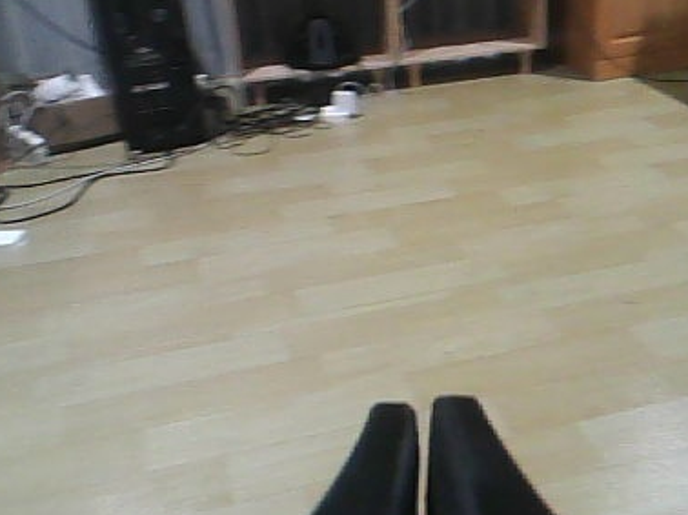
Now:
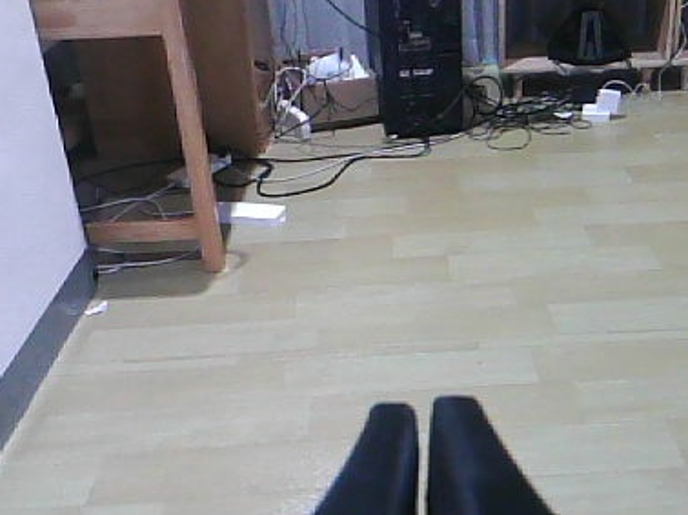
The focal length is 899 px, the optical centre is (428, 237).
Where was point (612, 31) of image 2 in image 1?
[344, 37]
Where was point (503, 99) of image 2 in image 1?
[245, 107]
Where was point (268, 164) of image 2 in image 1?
[3, 191]
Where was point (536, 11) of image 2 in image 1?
[268, 22]
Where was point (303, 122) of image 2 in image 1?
[36, 146]
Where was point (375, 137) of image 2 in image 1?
[117, 154]
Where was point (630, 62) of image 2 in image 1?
[362, 65]
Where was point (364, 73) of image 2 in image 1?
[98, 92]
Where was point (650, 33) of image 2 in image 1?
[379, 37]
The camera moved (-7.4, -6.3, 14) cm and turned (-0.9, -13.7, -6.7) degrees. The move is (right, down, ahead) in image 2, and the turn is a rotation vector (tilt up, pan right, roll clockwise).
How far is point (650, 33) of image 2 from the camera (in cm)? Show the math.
Match in image 1: (379, 37)
Lens distortion: small
Without the rotation = (379, 37) rotated by (0.9, 13.7, 6.7) degrees = (621, 26)
Shift in x = 621 - 650 = -29 px
Pixels from centre = 621 - 428 = 193 px
Depth = (focal length × move right - pixels from centre × move ahead) / shift = (899 × (-7.4) - 193 × 14) / (-29) = (-6652.6 - 2702) / (-29) = -9354.6 / (-29) = 322.6 cm
